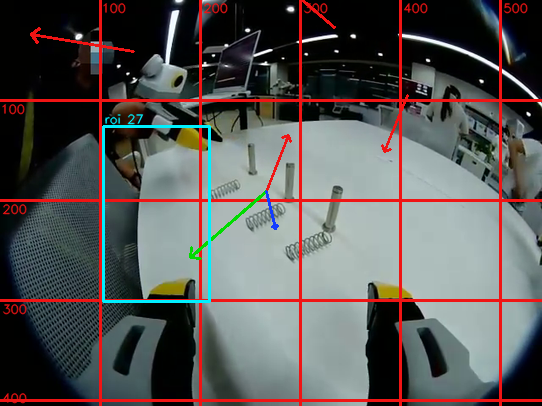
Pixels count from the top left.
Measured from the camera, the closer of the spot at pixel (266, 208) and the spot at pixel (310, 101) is the spot at pixel (266, 208).
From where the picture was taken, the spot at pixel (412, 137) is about 0.931 m away.
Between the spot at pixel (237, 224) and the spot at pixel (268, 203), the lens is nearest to the spot at pixel (237, 224).
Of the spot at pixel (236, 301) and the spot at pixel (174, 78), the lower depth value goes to the spot at pixel (236, 301).
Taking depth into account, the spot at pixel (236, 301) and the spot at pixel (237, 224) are 0.103 m apart.
